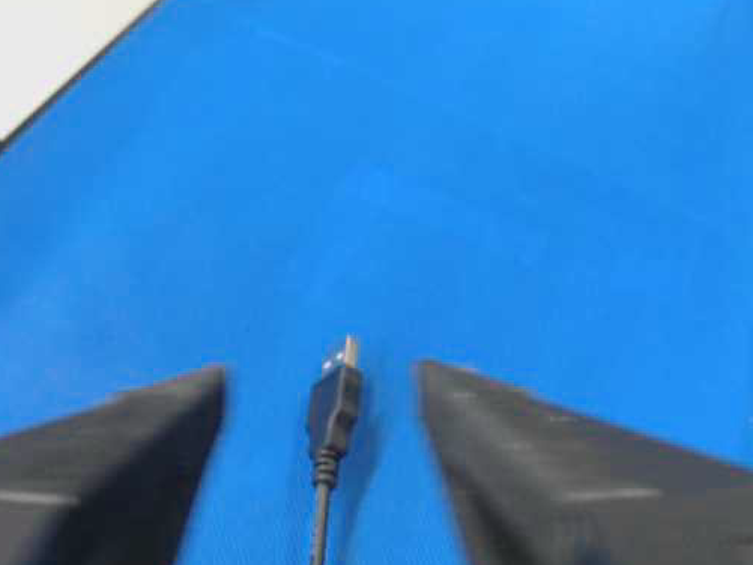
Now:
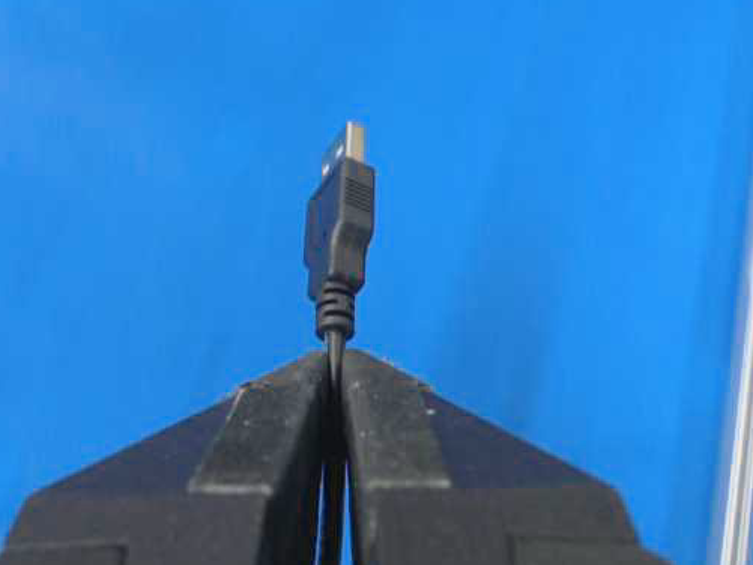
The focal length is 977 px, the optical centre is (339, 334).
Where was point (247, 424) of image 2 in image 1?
on the gripper
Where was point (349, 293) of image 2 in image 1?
moved
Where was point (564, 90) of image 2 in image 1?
hidden
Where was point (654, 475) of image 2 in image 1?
out of view
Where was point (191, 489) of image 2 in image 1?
on the gripper
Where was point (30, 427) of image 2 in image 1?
out of view
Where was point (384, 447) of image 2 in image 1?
on the gripper
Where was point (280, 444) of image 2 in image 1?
on the gripper
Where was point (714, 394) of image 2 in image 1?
out of view
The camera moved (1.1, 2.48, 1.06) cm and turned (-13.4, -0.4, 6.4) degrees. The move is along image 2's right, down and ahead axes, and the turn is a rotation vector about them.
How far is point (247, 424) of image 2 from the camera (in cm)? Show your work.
Match in image 1: it moves with the camera, so can't triangulate
Depth ≈ 11.7 cm
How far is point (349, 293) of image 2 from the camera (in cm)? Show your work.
Match in image 1: it moved, so can't triangulate
Depth ≈ 14.9 cm
